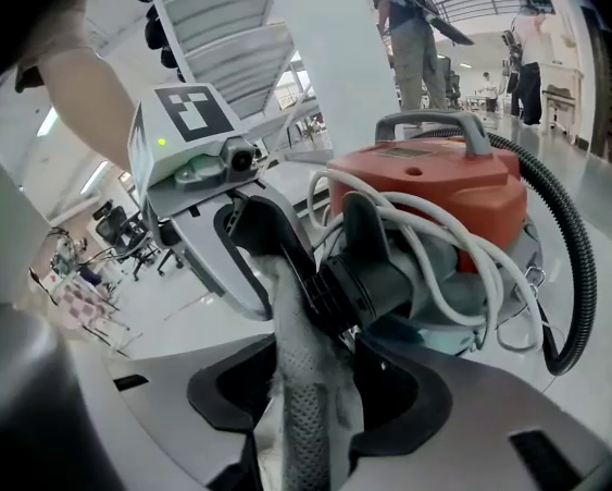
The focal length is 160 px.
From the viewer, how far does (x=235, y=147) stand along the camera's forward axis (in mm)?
120

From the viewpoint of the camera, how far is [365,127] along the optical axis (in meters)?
0.527

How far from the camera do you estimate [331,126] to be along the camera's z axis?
613 millimetres

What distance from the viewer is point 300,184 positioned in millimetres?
1094

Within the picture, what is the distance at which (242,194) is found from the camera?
5.79 inches

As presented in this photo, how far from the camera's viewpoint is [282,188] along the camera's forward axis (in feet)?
3.828

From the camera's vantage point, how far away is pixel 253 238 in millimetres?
174

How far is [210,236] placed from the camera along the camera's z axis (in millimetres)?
111

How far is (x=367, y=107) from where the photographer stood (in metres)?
0.481
